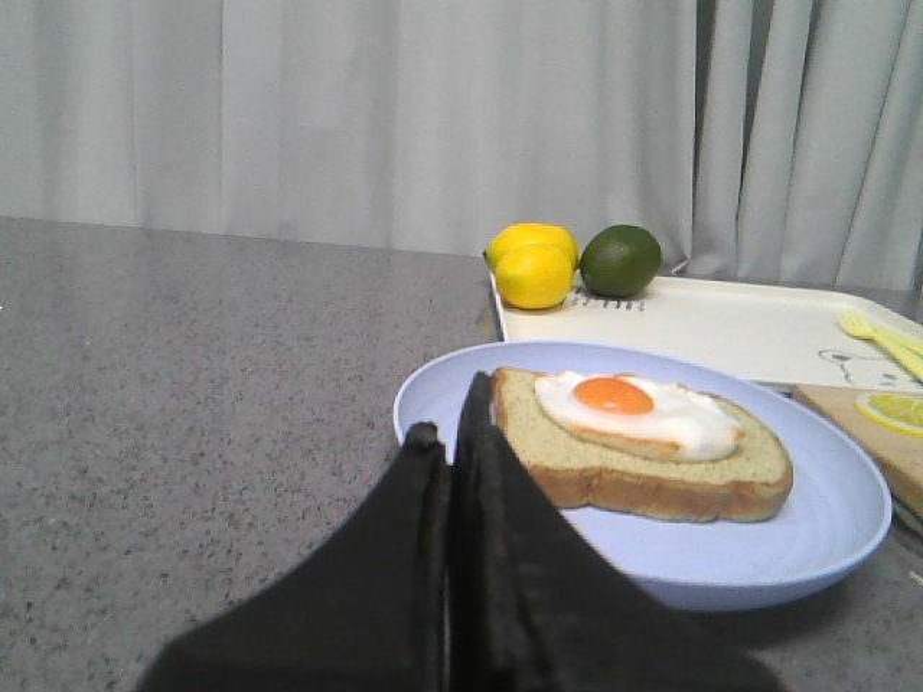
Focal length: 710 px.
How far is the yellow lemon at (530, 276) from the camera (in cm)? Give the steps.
True span ≈ 6.7 cm
Opposite edges: (495, 276), (573, 276)
Span in pixels = 573 − 495 = 78 px
Distance = focal length × true span ÷ span in pixels = 710 × 6.7 ÷ 78 = 61.0 cm
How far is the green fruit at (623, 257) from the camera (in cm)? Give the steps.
True span ≈ 7.5 cm
Opposite edges: (590, 290), (649, 232)
Span in pixels = √((649 − 590)² + (290 − 232)²) = 83 px
Distance = focal length × true span ÷ span in pixels = 710 × 7.5 ÷ 83 = 64.2 cm
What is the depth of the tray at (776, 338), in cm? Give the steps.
True span ≈ 31.4 cm
Opposite edges: (497, 314), (877, 348)
Span in pixels = √((877 − 497)² + (348 − 314)²) = 382 px
Distance = focal length × true span ÷ span in pixels = 710 × 31.4 ÷ 382 = 58.4 cm
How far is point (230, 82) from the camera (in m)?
0.718
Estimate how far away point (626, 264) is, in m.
0.638
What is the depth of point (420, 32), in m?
0.716
